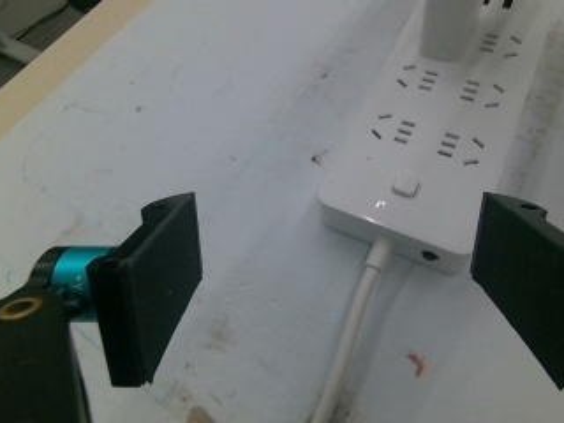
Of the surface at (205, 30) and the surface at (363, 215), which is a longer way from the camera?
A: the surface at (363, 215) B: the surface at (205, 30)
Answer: B
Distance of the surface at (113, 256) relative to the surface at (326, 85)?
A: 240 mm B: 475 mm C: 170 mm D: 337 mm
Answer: A
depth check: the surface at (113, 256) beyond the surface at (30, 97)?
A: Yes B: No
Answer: B
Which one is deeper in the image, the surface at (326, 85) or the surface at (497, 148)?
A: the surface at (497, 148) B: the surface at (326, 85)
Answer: B
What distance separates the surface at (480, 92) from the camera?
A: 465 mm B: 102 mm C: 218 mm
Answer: C
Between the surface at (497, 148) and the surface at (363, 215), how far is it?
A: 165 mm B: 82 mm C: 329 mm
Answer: B
